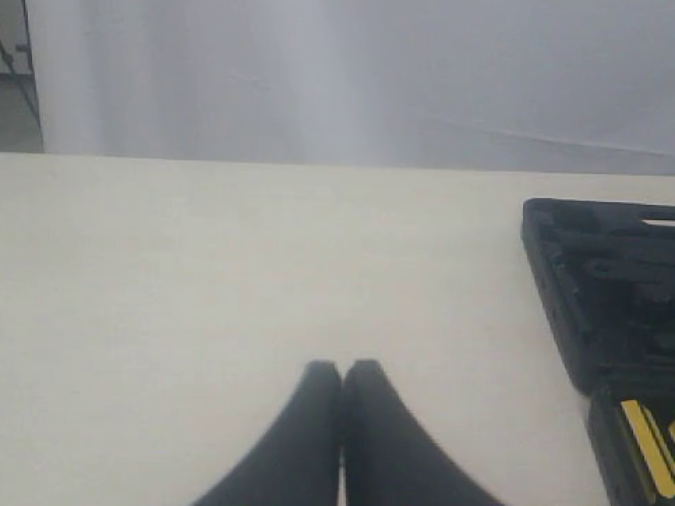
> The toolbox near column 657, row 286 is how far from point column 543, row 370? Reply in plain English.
approx 103 mm
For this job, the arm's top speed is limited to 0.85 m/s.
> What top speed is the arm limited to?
The arm is limited to a top speed of 0.85 m/s.
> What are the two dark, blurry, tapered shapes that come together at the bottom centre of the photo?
the gripper's fingers
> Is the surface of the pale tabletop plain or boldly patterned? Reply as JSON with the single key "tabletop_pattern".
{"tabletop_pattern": "plain"}
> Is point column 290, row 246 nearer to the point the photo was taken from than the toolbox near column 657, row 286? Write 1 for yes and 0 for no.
0
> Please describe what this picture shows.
A gripper's dark fingers point out over a mostly bare, pale tabletop, with part of an open black case holding something yellow at the right edge and a whitish sheet hanging behind.
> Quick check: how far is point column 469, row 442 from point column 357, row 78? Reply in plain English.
Estimated: 716 mm.
